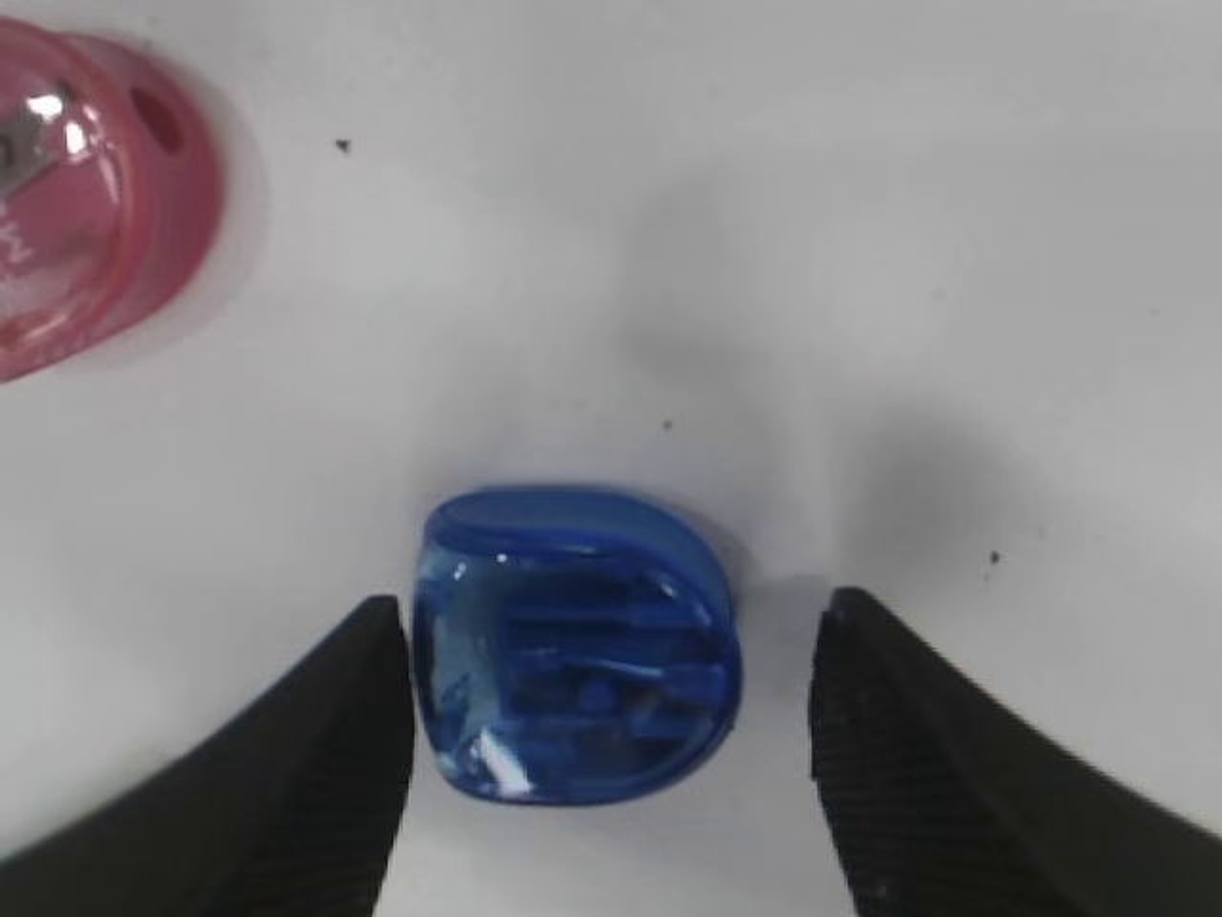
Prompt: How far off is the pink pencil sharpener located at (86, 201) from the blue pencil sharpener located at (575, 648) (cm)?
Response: About 7.4 cm.

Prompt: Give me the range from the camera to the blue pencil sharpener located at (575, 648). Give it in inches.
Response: About 4.4 in.

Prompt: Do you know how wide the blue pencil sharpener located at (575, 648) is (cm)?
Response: Probably around 4.0 cm.

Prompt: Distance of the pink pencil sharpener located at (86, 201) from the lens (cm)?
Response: Around 10.4 cm.

